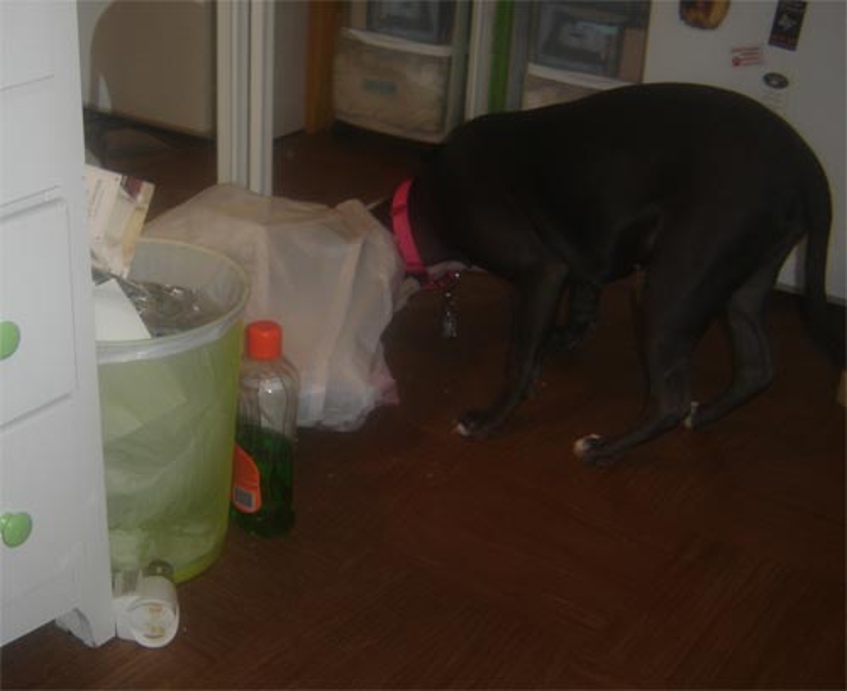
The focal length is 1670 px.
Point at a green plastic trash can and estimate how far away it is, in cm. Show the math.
Position in the image: (171, 419)
Edges: (175, 578), (192, 246)
Size in the image = √((192 − 175)² + (578 − 246)²) = 332 px
Real size ≈ 39.9 cm
Depth = focal length × real size ÷ size in the image = 1670 × 39.9 ÷ 332 = 200.7 cm
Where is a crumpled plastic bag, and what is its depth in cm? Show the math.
Position in the image: (307, 290)
Edges: (226, 185), (395, 402)
Size in the image = √((395 − 226)² + (402 − 185)²) = 275 px
Real size ≈ 39.1 cm
Depth = focal length × real size ÷ size in the image = 1670 × 39.1 ÷ 275 = 237.4 cm
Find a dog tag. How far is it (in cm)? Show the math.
Position in the image: (449, 309)
Edges: (448, 337), (453, 273)
Size in the image = √((453 − 448)² + (337 − 273)²) = 64 px
Real size ≈ 10.5 cm
Depth = focal length × real size ÷ size in the image = 1670 × 10.5 ÷ 64 = 274.0 cm
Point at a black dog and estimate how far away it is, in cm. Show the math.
Position in the image: (629, 221)
Edges: (378, 210), (825, 251)
Size in the image = √((825 − 378)² + (251 − 210)²) = 449 px
Real size ≈ 63.5 cm
Depth = focal length × real size ÷ size in the image = 1670 × 63.5 ÷ 449 = 236.2 cm
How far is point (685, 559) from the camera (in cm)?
222.2
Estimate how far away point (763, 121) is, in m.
2.280
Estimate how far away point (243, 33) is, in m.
2.640
